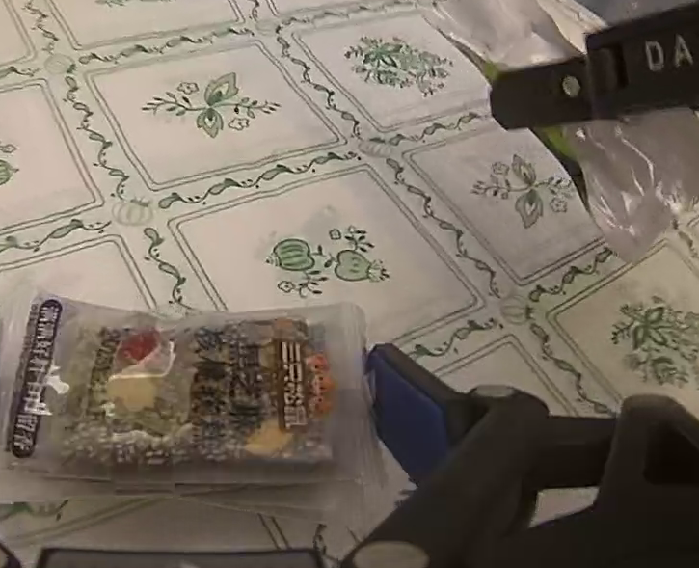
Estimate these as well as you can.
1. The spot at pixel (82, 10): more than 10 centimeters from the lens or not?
Yes.
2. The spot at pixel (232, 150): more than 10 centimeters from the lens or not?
Yes.
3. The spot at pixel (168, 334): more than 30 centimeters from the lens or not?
No.
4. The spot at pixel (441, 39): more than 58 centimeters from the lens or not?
No.
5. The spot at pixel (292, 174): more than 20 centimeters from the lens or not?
Yes.
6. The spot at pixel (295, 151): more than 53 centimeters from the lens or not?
No.
